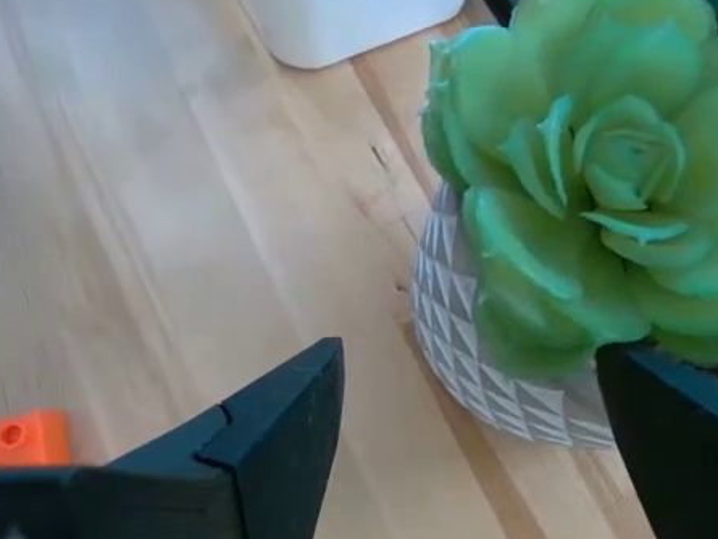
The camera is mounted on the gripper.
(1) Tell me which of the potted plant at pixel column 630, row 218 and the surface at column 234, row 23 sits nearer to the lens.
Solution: the potted plant at pixel column 630, row 218
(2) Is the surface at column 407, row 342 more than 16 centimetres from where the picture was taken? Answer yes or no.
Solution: yes
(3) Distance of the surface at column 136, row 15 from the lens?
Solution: 30.6 centimetres
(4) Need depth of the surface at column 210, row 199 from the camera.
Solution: 27.1 centimetres
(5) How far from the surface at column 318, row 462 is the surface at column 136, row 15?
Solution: 30.0 centimetres
